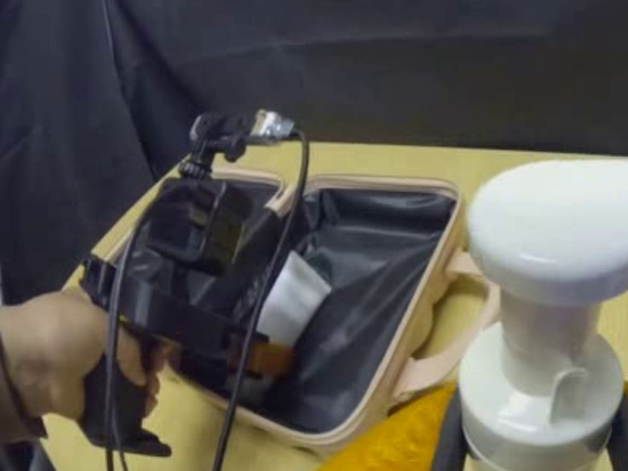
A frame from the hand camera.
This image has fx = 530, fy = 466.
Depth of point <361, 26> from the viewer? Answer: 0.709 m
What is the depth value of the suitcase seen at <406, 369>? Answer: 0.429 m
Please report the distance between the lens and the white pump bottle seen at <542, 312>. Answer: 0.087 m
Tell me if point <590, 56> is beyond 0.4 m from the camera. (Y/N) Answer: Y
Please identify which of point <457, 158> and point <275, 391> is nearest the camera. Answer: Point <275, 391>
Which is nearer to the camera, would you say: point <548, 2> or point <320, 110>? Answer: Point <548, 2>
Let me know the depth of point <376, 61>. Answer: 0.734 m
